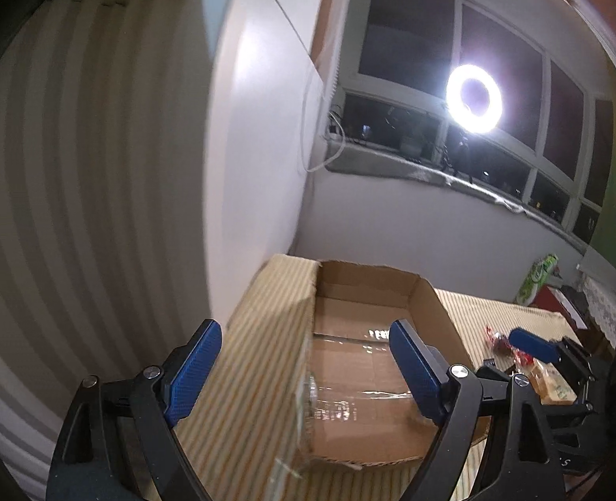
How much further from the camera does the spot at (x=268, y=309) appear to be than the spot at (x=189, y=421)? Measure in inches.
6.2
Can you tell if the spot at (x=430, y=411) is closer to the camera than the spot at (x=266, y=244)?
yes
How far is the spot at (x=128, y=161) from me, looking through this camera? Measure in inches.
5.9
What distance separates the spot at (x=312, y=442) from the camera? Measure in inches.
6.5
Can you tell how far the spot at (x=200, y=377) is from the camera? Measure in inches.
3.3
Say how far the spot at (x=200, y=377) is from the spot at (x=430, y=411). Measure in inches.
3.5
